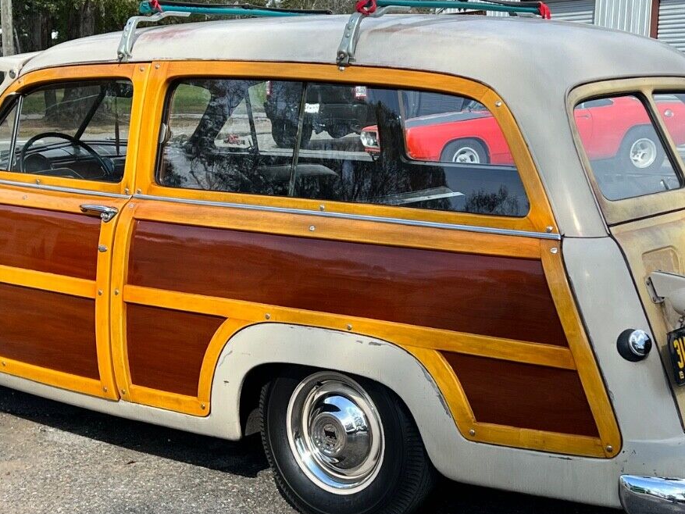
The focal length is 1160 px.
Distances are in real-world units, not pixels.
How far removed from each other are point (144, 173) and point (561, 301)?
6.01 ft

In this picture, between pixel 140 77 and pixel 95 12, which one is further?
pixel 95 12

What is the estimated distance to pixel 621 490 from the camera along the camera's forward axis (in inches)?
137

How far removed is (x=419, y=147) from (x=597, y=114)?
0.62 metres

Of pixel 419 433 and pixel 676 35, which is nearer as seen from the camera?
pixel 419 433

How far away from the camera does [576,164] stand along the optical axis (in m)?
3.68

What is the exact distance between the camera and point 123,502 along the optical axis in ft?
14.9

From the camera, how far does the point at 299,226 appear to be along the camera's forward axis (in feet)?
13.4

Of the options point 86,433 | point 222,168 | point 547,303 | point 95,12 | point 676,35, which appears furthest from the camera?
point 95,12

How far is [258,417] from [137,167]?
109 centimetres

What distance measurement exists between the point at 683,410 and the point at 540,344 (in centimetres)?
47

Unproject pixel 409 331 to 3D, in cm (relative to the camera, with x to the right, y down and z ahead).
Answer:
(22, 25, 379)

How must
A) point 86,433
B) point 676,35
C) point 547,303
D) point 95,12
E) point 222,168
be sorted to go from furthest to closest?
point 95,12 → point 676,35 → point 86,433 → point 222,168 → point 547,303

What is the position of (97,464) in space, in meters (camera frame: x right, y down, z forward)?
(-1.06, 0.90, 4.98)

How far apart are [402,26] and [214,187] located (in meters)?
0.94

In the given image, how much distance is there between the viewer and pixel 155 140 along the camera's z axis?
15.0 ft

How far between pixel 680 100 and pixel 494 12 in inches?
42.3

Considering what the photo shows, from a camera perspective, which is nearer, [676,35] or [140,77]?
[140,77]

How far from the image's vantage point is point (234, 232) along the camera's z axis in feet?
13.8

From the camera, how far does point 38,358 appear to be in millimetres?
4853

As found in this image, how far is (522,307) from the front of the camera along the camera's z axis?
3580 mm

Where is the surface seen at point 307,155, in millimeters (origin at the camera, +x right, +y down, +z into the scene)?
(-126, -362, 4166)

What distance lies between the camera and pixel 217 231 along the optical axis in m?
4.26
